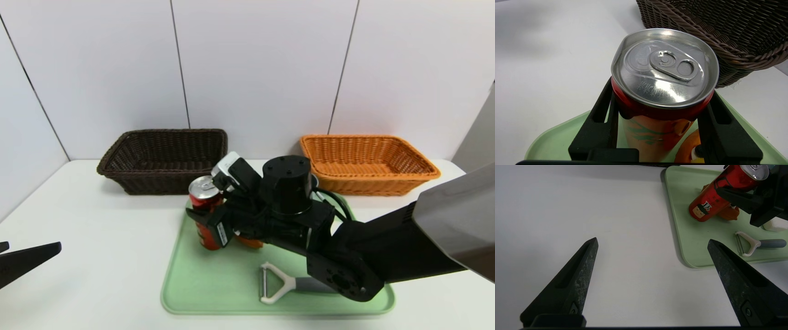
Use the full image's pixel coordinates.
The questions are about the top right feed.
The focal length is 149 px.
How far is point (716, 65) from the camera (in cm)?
9.5
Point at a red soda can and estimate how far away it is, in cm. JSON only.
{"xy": [664, 92], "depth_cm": 8.2}
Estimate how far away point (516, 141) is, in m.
0.189
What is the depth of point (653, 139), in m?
0.103
